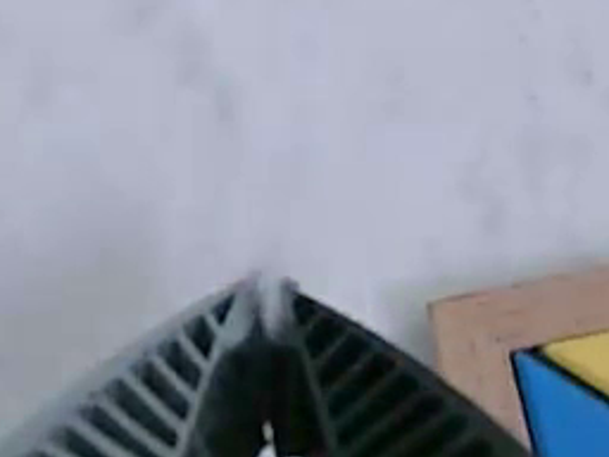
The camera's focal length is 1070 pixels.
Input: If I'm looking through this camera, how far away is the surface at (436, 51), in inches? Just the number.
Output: 6.8
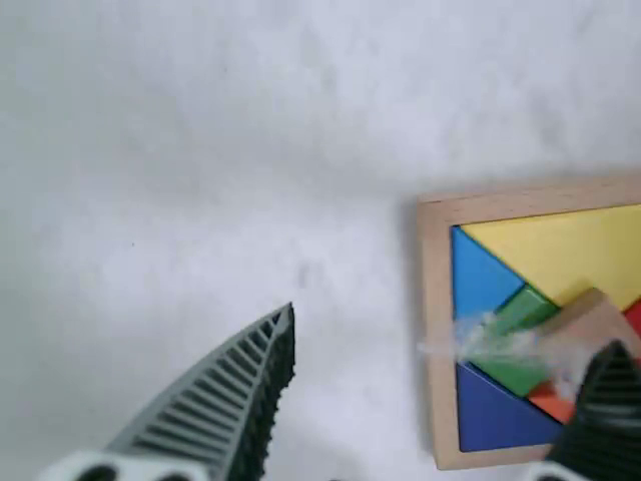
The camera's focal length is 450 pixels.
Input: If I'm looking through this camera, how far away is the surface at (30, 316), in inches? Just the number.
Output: 7.0
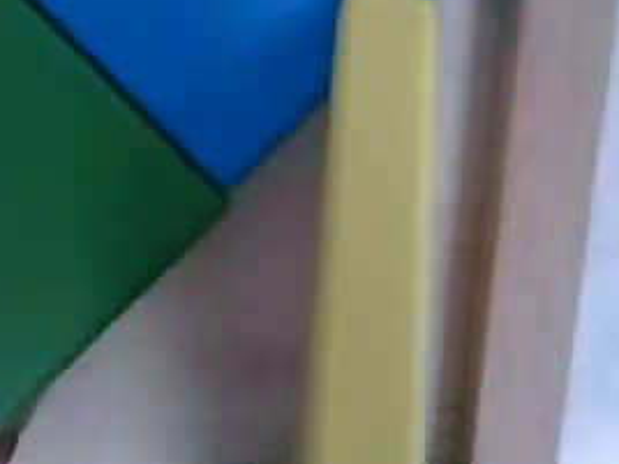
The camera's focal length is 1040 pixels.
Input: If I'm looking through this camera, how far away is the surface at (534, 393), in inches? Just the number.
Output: 4.5
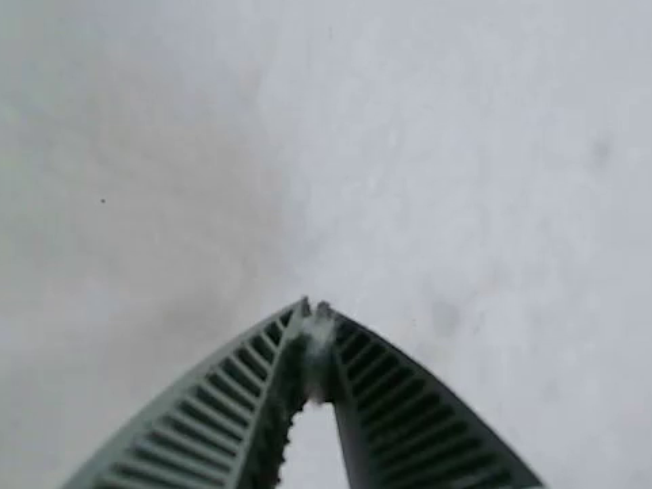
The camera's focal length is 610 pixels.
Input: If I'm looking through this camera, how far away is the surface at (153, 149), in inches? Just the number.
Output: 5.8
